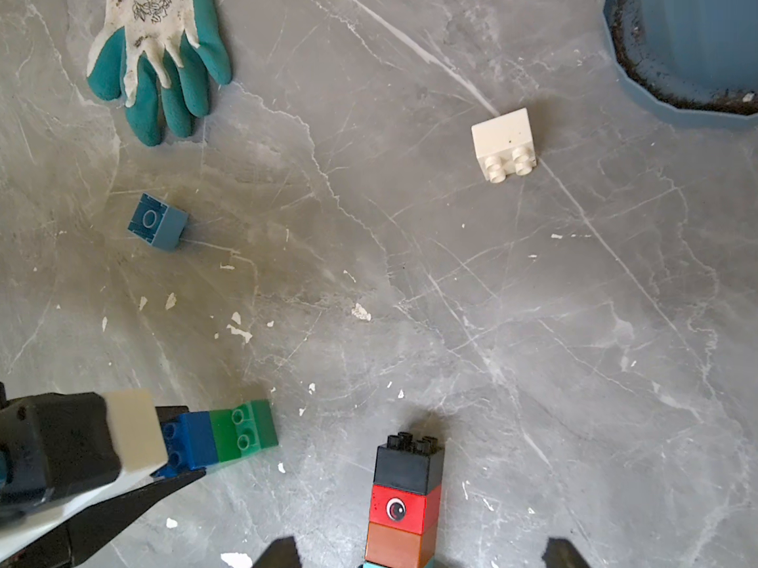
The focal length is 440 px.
Input: With columns numbered from the left edge, is the column shift that would bring the loose light blue brick near (157, 222) to the centre positive or negative?
(A) negative
(B) positive
Output: (B)
Input: From the viewpoint of someone looking back toward the camera, is the red brick near (405, 504) right of the loose light blue brick near (157, 222)?
(A) no
(B) yes
Output: (A)
Input: Would turning the camera left swing it away from or toward the white brick near (508, 143)?
(A) toward
(B) away from
Output: (B)
